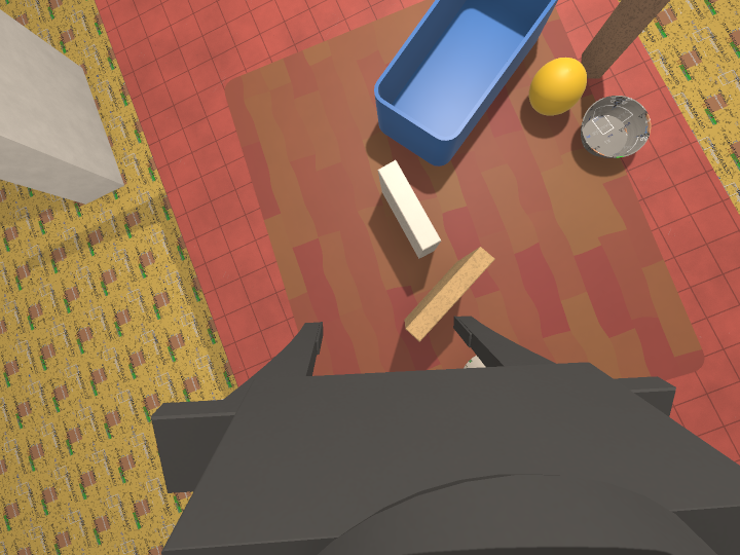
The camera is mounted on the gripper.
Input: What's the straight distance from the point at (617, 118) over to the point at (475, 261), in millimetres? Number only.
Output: 290
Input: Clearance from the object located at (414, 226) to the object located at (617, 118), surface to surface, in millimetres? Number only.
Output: 204
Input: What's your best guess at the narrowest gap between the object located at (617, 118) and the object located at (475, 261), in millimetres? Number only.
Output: 191
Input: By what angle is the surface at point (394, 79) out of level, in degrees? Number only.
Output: 90
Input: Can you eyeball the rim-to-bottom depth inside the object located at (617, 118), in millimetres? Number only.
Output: 21
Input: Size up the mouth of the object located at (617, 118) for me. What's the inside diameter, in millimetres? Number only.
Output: 70
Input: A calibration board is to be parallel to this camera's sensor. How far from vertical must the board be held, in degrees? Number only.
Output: 83
